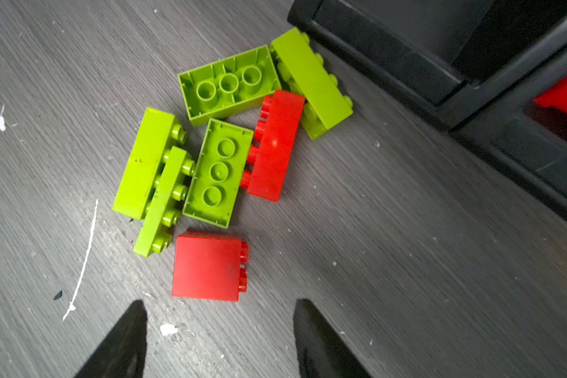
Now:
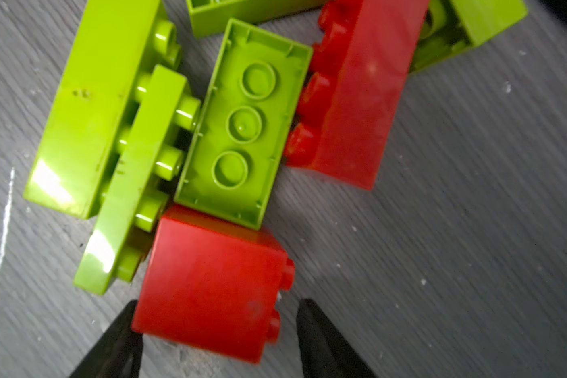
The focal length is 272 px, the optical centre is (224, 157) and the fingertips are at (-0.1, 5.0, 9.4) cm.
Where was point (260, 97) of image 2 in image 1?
[228, 156]
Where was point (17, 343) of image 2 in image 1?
[95, 300]
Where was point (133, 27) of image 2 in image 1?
[162, 129]
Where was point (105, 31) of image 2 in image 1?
[150, 132]
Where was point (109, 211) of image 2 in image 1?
[150, 216]
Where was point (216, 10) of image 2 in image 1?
[202, 117]
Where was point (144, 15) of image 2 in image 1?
[167, 123]
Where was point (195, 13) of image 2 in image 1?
[192, 119]
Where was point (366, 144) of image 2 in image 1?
[273, 179]
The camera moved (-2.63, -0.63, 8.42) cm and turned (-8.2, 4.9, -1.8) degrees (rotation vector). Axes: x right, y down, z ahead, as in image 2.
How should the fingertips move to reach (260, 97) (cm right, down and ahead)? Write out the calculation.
Same point in image 1: (228, 156)
Lens distortion: small
Without the rotation = (228, 156) rotated by (8.2, -4.9, 1.8) degrees = (205, 116)
Parallax in x = 205 - 260 = -55 px
Pixels from centre = 205 - 224 = -19 px
Depth = (focal length * move right - pixels from centre * move ahead) / parallax = (272 * (-2.63) - (-19) * 8.42) / (-55) = (-715.36 - (-159.98)) / (-55) = -555.38 / (-55) = 10.1 cm
Right of the camera = (x - centre x) * depth / focal length = (260 - 224) * 10.1 / 272 = 1.3 cm
Down from the camera = (y - centre y) * depth / focal length = (97 - 157) * 10.1 / 272 = -2.2 cm
From the fingertips = (right, down, depth) - fingertips = (1.3, -2.2, 10.1) - (-0.1, 5.0, 9.4) = (1.4, -7.2, 0.7) cm
Between the fingers? no
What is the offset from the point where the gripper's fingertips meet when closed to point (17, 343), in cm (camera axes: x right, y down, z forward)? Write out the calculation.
Same point in image 1: (95, 300)
Lens distortion: small
Without the rotation = (95, 300) rotated by (8.2, -4.9, 1.8) degrees = (71, 254)
Parallax in y = 254 - 343 = -89 px
Pixels from centre = 254 - 157 = 97 px
Depth = (focal length * move down - pixels from centre * move ahead) / parallax = (272 * (-0.63) - 97 * 8.42) / (-89) = (-171.36 - 816.74) / (-89) = -988.1 / (-89) = 11.1 cm
Right of the camera: about -8.4 cm
Down from the camera: about 7.2 cm
From the fingertips = (right, down, depth) - fingertips = (-8.4, 7.2, 11.1) - (-0.1, 5.0, 9.4) = (-8.3, 2.2, 1.7) cm
Between the fingers? no
